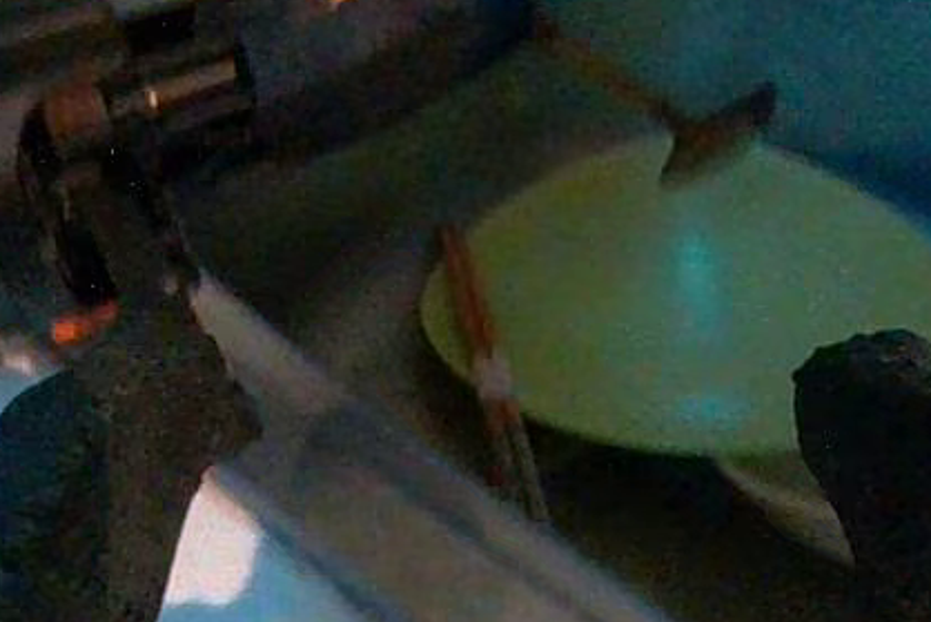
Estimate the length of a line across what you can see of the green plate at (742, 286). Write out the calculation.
True span ≈ 18.7 cm
Endpoints: (512, 360), (917, 231)
Apparent span = sqrt((917 - 512)^2 + (360 - 231)^2) = 425 px
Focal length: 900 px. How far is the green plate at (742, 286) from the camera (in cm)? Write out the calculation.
Depth = focal length * true span / apparent span = 900 * 18.7 / 425 = 39.6 cm
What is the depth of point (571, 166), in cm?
44.5
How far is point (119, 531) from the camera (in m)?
0.076
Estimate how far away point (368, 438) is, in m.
0.167
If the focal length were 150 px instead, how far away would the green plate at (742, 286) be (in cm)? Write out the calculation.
Depth = focal length * true span / apparent span = 150 * 18.7 / 425 = 6.6 cm
